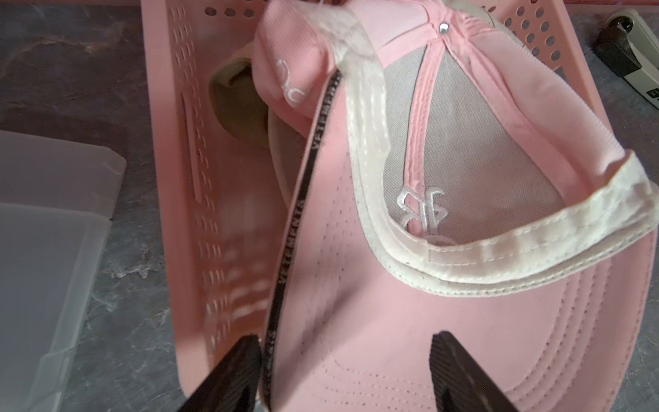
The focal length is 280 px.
For the stapler at pixel (x=644, y=63) versus the brim at pixel (x=424, y=329), closer to the camera is the brim.
For pixel (x=201, y=410) versus pixel (x=260, y=379), closer to the camera is pixel (x=201, y=410).
For pixel (x=456, y=344) versus pixel (x=377, y=185), closer to the camera is pixel (x=456, y=344).
For pixel (x=61, y=266) versus pixel (x=119, y=121), closer to the camera is pixel (x=61, y=266).
